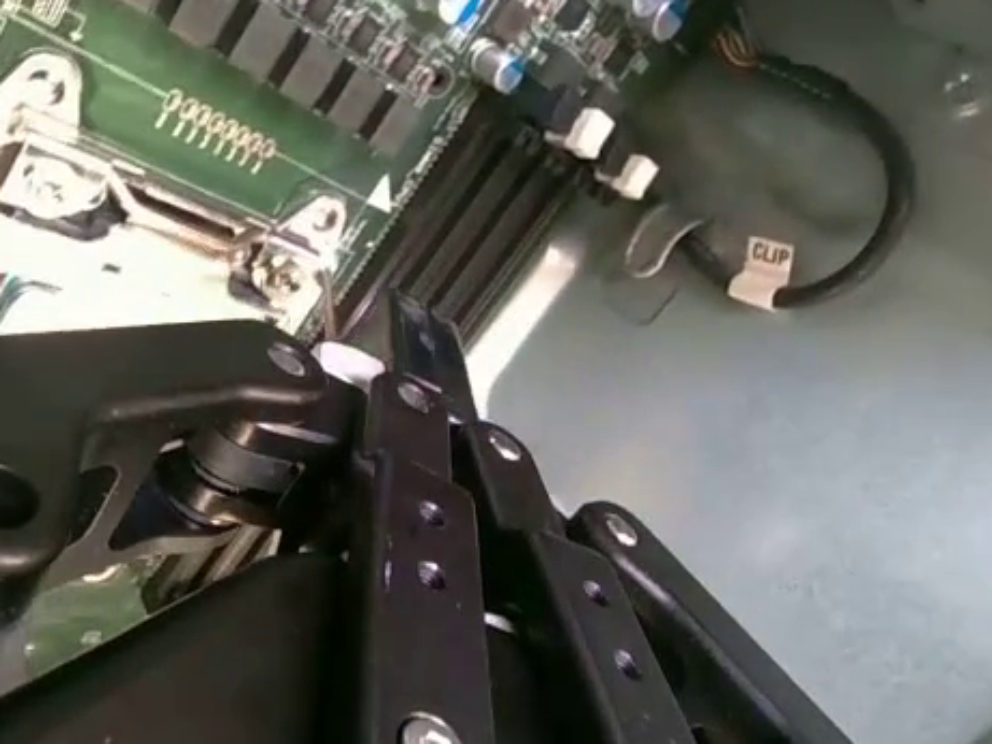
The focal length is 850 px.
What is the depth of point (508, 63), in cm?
15.1
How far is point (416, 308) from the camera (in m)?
0.152
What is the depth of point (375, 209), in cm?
16.8
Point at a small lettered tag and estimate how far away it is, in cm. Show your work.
Pixel: (767, 259)
Opposite edges: (749, 304), (776, 241)
Size in pixels = sqrt((776 - 749)^2 + (304 - 241)^2) = 69 px
Physical size: about 1.3 cm
Distance from the camera = focal length * physical size / size in pixels = 850 * 1.3 / 69 = 16.0 cm
